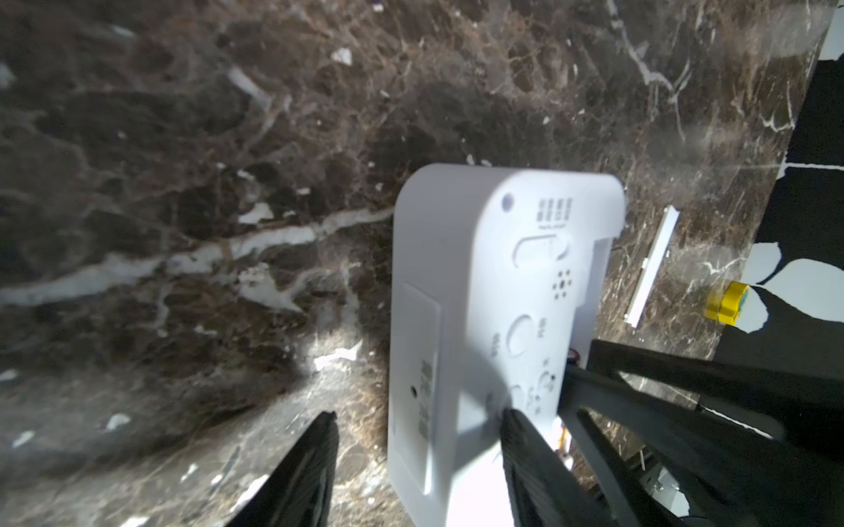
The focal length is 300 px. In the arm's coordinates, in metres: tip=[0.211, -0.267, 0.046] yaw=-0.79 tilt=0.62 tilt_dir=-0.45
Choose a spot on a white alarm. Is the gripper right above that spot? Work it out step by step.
White alarm: at (502, 236)
Going straight down, the gripper lands at: (414, 423)
Offset right in the picture ≈ 0.017 m
Offset up in the picture ≈ 0.058 m
Picture right, in the arm's axes = (cos(yaw), sin(yaw)) = (cos(-0.79), sin(-0.79)) = (0.704, -0.710)
Picture up, in the arm's axes = (-sin(yaw), cos(yaw)) = (0.710, 0.704)
Move = offset right * picture right + offset up * picture up = 0.017 * (0.704, -0.710) + 0.058 * (0.710, 0.704) = (0.053, 0.029) m
Goal = tip + move = (0.211, -0.267) + (0.053, 0.029) = (0.264, -0.238) m
Distance to move = sqrt(0.053^2 + 0.029^2) = 0.060 m
Lined up (within 0.02 m)? 0.060 >= 0.02, so no
